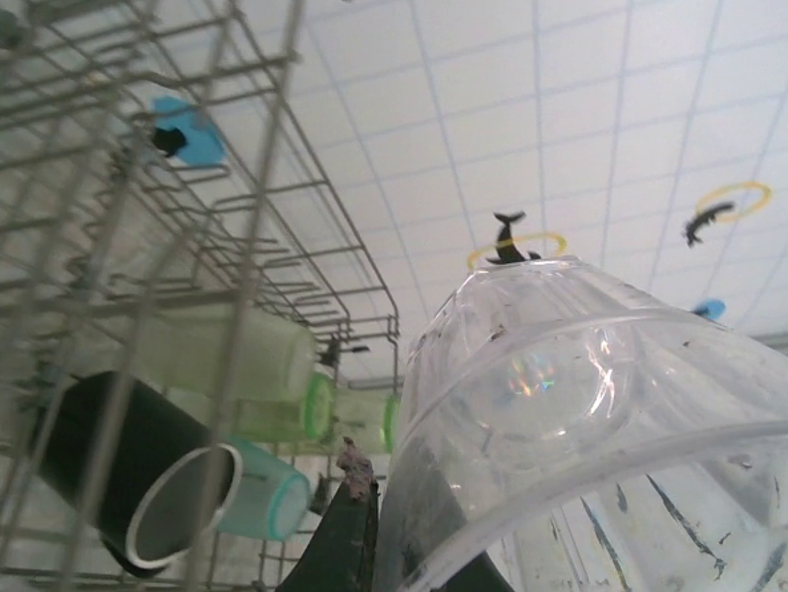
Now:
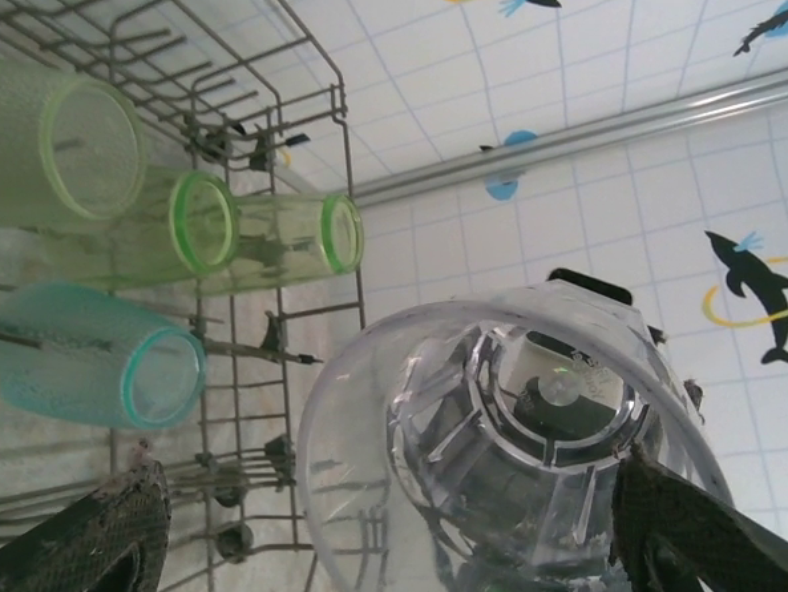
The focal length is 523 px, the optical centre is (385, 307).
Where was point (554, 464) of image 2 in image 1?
moved
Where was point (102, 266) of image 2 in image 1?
[247, 425]
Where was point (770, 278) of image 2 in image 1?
hidden
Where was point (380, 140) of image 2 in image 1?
[408, 352]
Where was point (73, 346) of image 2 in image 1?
[240, 475]
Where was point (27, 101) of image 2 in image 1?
[281, 338]
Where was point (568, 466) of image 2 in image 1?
moved
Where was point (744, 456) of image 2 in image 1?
out of view
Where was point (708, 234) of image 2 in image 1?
hidden
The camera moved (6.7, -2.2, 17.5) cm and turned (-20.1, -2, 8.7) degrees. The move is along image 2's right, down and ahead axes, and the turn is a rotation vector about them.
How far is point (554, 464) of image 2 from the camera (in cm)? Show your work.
In image 1: it moved, so can't triangulate
Estimated depth ≈ 15.5 cm
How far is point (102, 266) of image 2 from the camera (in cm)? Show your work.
In image 1: (247, 425)
Lens distortion: small
Without the rotation = (247, 425) rotated by (20.1, 2, -8.7) degrees = (274, 257)
Shift in x = 274 - 102 = 172 px
Pixels from centre = 274 - 385 = -111 px
Depth = (focal length * move right - pixels from centre * move ahead) / shift = (523 * 6.7 - (-111) * 17.5) / 172 = (3504.1 - (-1942.5)) / 172 = 5446.6 / 172 = 31.7 cm
